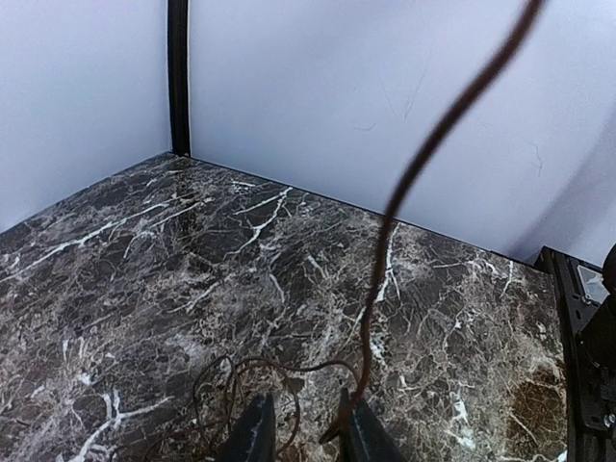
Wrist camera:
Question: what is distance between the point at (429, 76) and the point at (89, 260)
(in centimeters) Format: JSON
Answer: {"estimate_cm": 49.8}

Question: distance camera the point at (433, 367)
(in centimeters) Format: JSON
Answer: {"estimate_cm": 25.0}

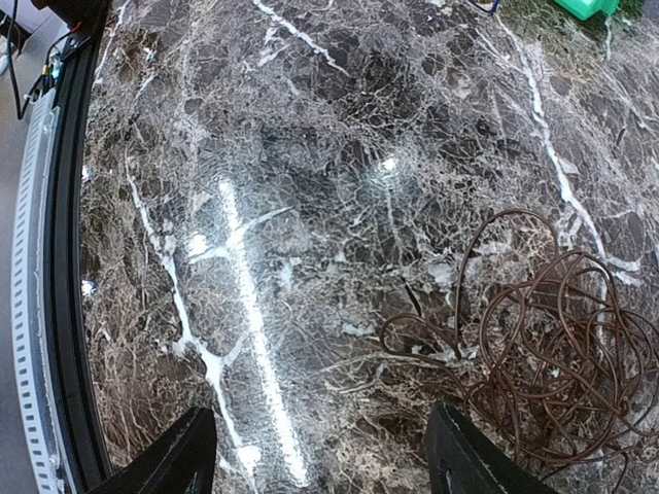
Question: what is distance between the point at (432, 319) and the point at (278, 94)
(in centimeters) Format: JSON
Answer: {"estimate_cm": 17.1}

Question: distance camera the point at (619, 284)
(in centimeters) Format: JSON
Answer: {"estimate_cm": 13.6}

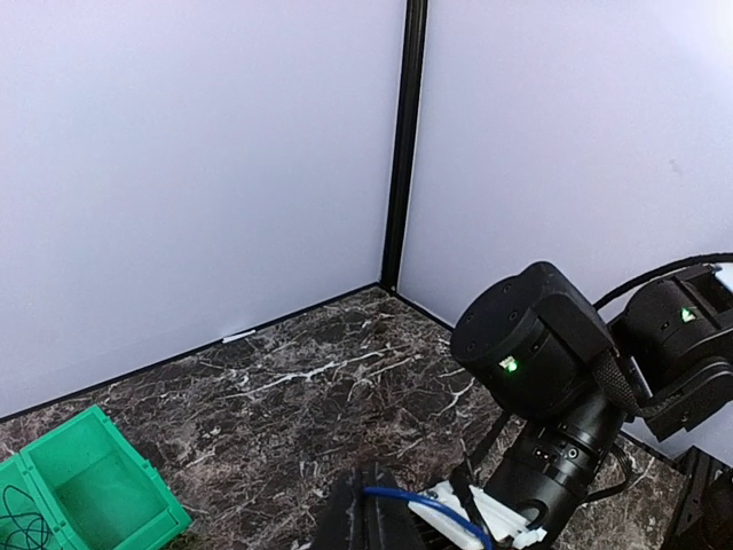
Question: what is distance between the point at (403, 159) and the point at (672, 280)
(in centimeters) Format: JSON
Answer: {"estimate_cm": 64.8}

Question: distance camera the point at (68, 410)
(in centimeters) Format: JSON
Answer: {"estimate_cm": 45.5}

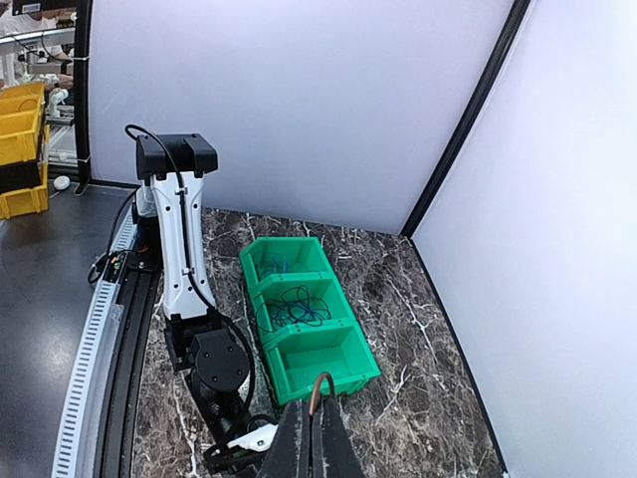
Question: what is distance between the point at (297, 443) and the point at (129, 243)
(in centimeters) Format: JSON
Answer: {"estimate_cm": 77.2}

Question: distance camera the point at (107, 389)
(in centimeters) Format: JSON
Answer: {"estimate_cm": 46.6}

